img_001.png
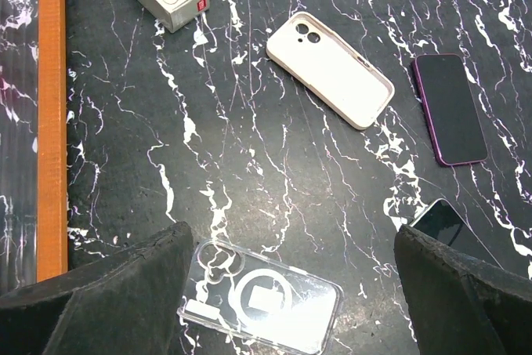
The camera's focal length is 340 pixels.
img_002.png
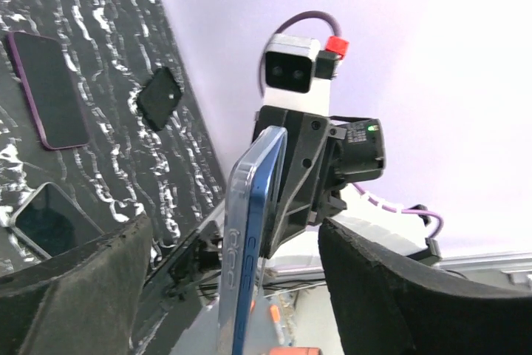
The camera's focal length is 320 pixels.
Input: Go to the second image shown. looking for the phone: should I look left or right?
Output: left
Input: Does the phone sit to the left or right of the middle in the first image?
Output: right
